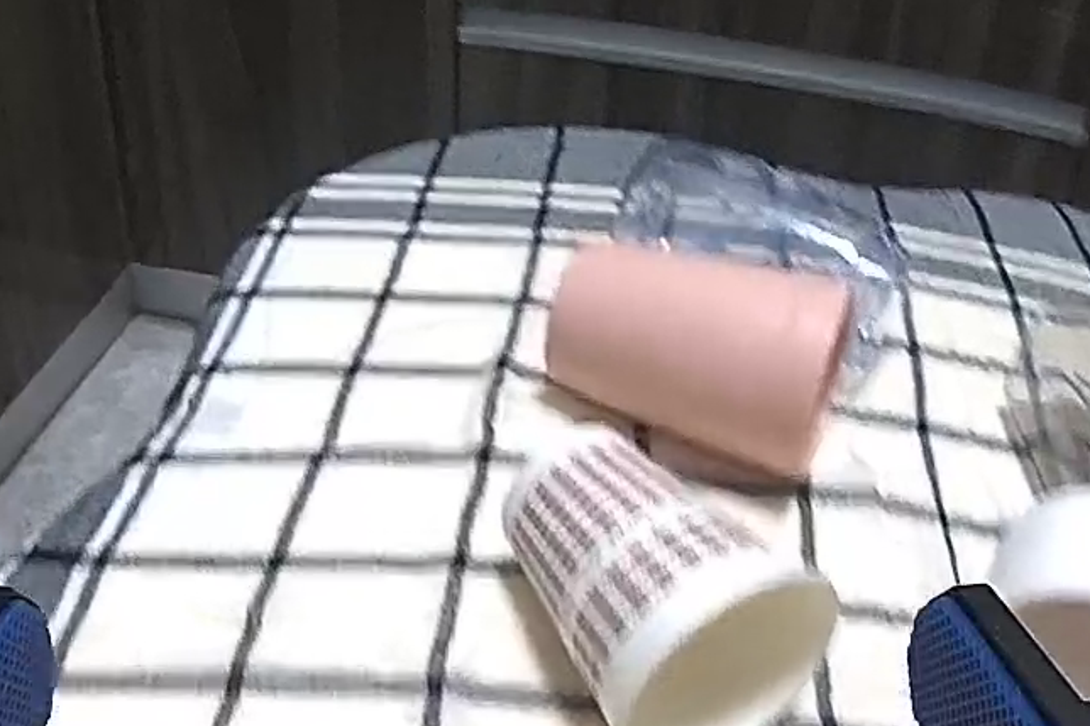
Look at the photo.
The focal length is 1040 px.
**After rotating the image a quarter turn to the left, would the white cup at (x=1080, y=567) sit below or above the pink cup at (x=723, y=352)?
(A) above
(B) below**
A

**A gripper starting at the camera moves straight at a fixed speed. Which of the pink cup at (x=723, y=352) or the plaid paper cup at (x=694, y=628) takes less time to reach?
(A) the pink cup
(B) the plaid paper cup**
B

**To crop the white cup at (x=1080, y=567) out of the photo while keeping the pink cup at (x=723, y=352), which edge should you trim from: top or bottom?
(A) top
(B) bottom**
B

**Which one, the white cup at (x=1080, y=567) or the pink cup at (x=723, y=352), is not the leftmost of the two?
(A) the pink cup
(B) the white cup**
B

